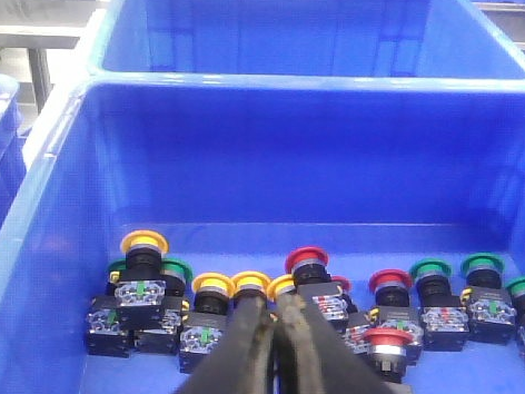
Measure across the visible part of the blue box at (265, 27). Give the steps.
True size ≈ 42.9 cm
Endpoints: (105, 21), (505, 36)
Size in pixels = sqrt((505 - 105)^2 + (36 - 21)^2) = 400 px
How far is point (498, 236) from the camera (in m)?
0.57
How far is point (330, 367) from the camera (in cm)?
8.9
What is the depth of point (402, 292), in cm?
47.7
